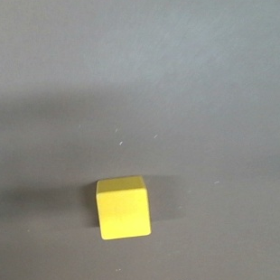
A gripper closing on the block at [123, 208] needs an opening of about 5 centimetres.
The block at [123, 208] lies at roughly 36 centimetres from the camera.
